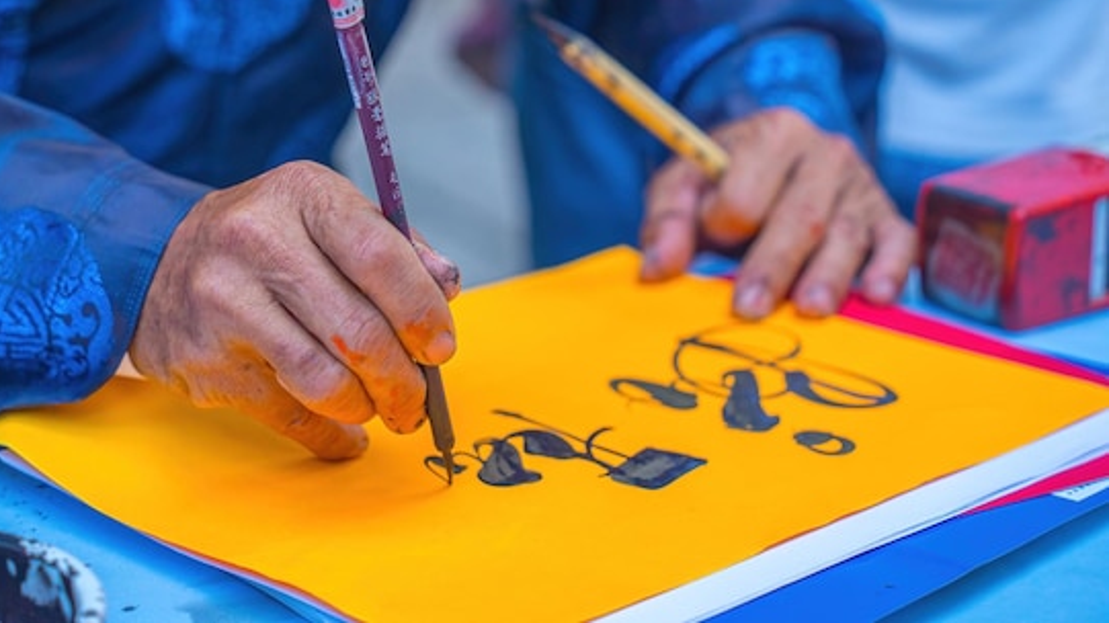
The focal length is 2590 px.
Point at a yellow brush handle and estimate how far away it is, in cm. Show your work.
Pixel: (646, 107)
Edge pixels: (560, 44), (724, 169)
Size in the image = √((724 - 560)² + (169 - 44)²) = 206 px
Real size ≈ 9.3 cm
Depth = focal length · real size / size in the image = 2590 · 9.3 / 206 = 116.9 cm
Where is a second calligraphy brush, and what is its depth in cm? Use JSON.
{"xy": [382, 154], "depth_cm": 87.4}
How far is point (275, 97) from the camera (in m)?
1.235
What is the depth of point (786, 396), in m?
0.972
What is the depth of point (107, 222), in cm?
93.2
